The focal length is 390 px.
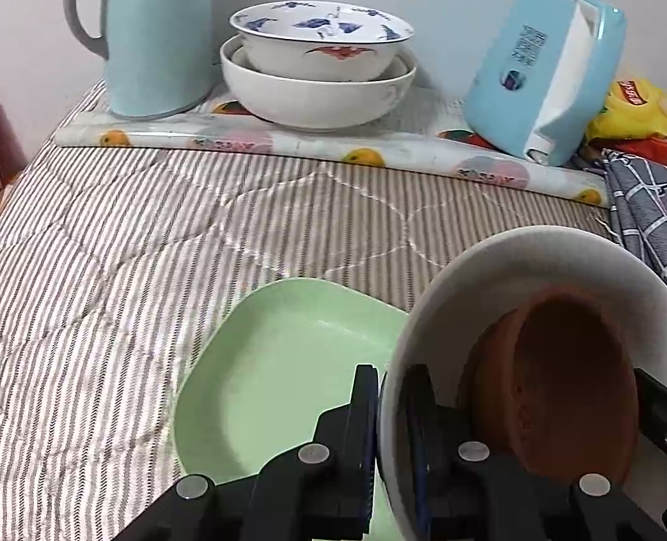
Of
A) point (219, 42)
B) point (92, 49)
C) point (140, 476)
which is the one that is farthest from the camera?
point (219, 42)

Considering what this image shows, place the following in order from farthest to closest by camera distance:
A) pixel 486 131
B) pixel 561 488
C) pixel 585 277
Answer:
pixel 486 131 → pixel 585 277 → pixel 561 488

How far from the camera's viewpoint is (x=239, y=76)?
30.0 cm

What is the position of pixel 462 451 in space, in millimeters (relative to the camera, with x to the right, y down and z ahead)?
(26, 39, 74)

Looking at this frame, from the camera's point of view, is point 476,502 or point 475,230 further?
point 475,230

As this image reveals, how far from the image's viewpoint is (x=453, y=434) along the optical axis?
0.266ft

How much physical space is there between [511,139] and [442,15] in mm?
188

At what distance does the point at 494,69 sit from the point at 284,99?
224 millimetres

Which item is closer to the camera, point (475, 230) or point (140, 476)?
point (140, 476)

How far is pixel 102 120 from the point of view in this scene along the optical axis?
1.141 ft

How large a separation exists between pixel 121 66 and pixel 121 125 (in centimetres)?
6.3

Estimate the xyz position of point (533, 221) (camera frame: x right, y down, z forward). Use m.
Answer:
(0.191, -0.048, 0.341)

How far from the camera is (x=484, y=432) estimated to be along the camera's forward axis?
87 millimetres

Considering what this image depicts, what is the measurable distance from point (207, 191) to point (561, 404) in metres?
0.299

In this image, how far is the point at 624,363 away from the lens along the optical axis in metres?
0.105

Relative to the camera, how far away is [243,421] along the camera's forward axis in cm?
20.1

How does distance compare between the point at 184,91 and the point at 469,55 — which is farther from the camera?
the point at 469,55

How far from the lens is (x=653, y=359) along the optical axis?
0.354 ft

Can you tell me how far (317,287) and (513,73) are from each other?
0.298 m

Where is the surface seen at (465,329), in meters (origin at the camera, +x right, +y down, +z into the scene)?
(0.042, 0.019, 0.119)

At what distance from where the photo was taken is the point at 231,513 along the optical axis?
0.217 ft

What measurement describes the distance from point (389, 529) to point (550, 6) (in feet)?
1.447

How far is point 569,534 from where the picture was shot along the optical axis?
54 mm
